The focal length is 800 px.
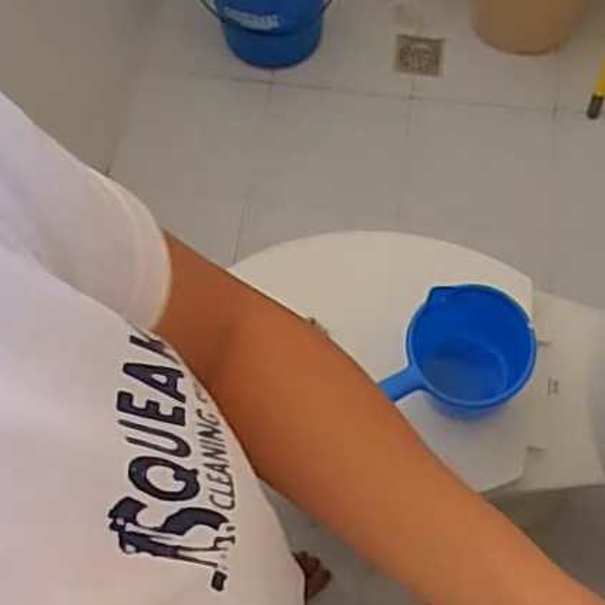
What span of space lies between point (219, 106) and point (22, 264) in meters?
1.521

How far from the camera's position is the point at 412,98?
169.3cm

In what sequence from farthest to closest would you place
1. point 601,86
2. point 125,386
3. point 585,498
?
point 601,86, point 585,498, point 125,386

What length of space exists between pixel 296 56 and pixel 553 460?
102.8 centimetres

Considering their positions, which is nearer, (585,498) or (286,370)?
(286,370)

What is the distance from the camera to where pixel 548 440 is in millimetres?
976

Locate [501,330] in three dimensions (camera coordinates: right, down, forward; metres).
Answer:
(0.222, 0.032, 0.872)

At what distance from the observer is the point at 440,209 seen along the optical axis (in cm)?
166.6

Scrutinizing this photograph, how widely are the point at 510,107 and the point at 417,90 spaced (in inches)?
7.86

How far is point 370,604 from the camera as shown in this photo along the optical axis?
51.48 inches

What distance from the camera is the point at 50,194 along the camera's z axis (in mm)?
281

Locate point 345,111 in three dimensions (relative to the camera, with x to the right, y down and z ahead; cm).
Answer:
(9.4, -39.9, 169.9)

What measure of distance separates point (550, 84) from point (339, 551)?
1.043m

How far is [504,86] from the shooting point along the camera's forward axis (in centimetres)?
167.8

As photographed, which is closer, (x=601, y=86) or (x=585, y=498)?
(x=585, y=498)

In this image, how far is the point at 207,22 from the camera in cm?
167.6

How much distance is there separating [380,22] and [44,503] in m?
1.666

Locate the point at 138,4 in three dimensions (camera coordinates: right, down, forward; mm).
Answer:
(-307, -566, 1587)

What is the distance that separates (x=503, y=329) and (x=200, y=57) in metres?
1.093

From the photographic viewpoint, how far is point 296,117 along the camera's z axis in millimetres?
1708

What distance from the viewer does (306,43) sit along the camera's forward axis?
62.86 inches

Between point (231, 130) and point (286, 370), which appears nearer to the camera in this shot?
point (286, 370)

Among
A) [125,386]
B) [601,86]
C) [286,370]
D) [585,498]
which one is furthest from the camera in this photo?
[601,86]
